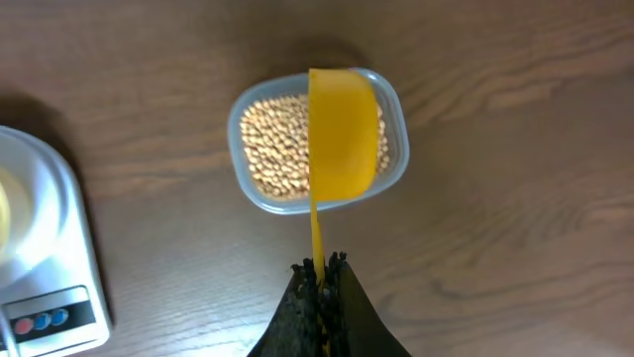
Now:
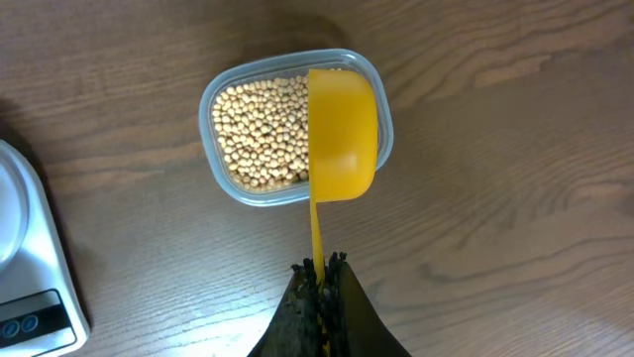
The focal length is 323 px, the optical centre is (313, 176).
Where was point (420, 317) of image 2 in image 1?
[431, 333]
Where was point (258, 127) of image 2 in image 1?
[281, 140]
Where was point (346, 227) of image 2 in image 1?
[360, 239]
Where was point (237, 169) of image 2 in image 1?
[261, 178]
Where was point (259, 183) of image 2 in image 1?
[280, 193]
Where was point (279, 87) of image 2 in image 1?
[302, 103]
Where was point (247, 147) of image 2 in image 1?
[270, 158]
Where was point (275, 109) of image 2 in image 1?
[298, 124]
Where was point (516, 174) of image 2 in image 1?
[528, 194]
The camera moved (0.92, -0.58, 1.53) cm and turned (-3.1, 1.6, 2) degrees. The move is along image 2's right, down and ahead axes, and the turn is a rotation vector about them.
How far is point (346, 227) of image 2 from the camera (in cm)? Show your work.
Same point in image 1: (360, 239)
Lens distortion: small
Corrected for the turn = (360, 239) rotated by (3.1, -1.6, -2) degrees = (352, 219)
Disparity in y = 219 - 227 = -8 px, too small to triangulate
Depth ≈ 35.5 cm
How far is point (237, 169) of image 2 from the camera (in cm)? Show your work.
Same point in image 1: (261, 178)
Lens distortion: small
Corrected for the turn = (261, 178) rotated by (3.1, -1.6, -2) degrees = (251, 162)
Disparity in x = 251 - 237 = 14 px
Pixels from centre = 251 - 313 = -62 px
Depth = (focal length × move right - pixels from centre × move ahead) / disparity = (323 × 0.92 - (-62) × 1.53) / 14 = (297.16 - (-94.86)) / 14 = 392.02 / 14 = 28.0 cm
